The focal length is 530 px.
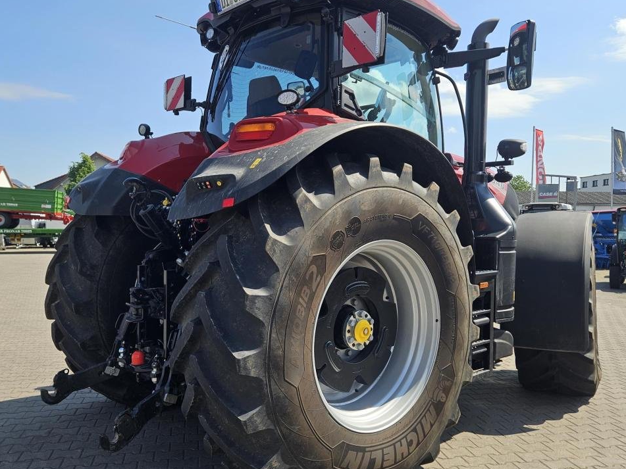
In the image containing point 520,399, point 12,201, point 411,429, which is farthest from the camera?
point 12,201

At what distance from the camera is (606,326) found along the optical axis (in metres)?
8.01

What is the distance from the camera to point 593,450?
323cm

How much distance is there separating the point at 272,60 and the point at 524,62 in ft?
5.28

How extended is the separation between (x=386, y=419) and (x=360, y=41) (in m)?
1.78

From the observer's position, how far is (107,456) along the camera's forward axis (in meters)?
2.90

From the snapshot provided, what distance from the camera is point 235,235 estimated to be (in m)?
2.08

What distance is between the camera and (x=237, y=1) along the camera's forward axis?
3.00m

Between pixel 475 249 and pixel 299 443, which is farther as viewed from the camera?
pixel 475 249

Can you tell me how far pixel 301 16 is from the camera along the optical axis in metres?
2.94

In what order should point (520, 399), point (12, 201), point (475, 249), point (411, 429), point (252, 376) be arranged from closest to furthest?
point (252, 376), point (411, 429), point (475, 249), point (520, 399), point (12, 201)

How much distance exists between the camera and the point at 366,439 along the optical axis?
226 cm

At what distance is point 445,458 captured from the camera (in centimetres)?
302

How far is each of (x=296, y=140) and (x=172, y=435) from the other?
209 centimetres

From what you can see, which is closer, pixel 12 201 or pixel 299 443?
pixel 299 443

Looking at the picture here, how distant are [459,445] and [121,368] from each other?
2.04 meters

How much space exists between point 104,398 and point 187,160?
205 centimetres

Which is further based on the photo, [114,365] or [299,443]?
[114,365]

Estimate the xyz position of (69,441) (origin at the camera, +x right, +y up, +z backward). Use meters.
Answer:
(-1.48, -1.26, -3.11)

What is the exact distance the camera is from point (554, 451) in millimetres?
3198

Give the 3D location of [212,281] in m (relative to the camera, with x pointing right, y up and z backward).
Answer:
(-0.39, -0.18, -2.02)

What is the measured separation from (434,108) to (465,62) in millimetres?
419

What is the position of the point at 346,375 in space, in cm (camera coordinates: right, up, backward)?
(16, -68, -255)
